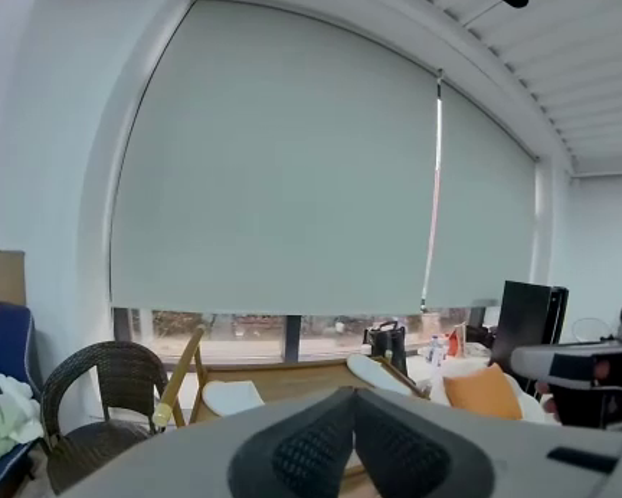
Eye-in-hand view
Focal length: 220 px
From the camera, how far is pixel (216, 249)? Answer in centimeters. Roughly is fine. 97 centimeters.
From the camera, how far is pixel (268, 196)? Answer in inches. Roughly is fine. 40 inches.
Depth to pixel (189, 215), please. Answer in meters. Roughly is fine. 0.94 meters.
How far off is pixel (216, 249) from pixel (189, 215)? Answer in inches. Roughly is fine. 8 inches.
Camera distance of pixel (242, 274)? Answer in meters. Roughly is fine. 0.99 meters.
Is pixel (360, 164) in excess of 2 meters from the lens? No.
